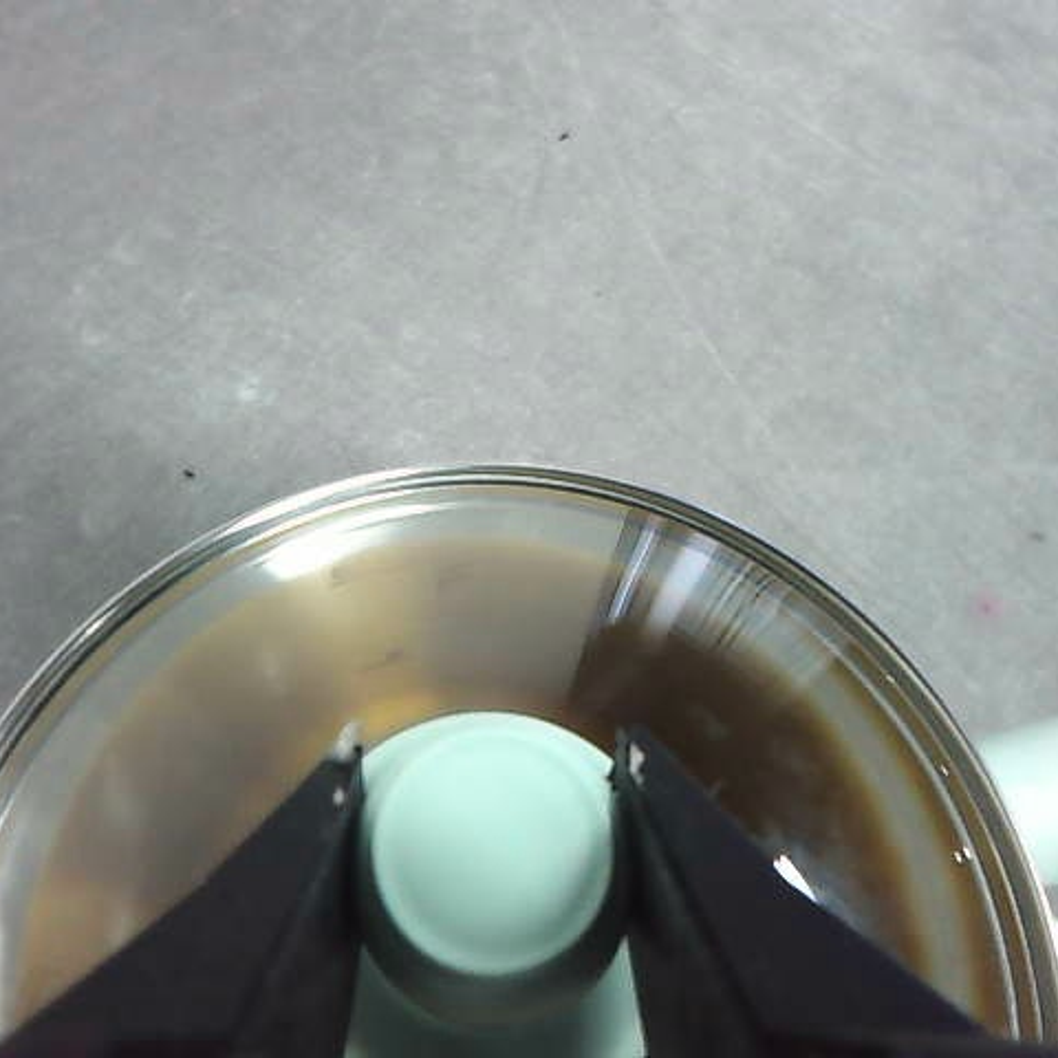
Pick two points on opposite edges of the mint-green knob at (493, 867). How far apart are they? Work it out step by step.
Physical size: about 2.6 cm
Edge pixels: (360, 876), (613, 859)
Size in pixels = sqrt((613 - 360)^2 + (876 - 859)^2) = 254 px
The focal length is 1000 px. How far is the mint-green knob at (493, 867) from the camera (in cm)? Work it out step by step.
Depth = focal length * physical size / size in pixels = 1000 * 2.6 / 254 = 10.2 cm
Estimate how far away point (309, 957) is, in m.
0.09
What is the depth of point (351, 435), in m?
0.36
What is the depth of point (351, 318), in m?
0.38
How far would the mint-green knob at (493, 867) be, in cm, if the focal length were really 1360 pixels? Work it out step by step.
Depth = focal length * physical size / size in pixels = 1360 * 2.6 / 254 = 13.9 cm
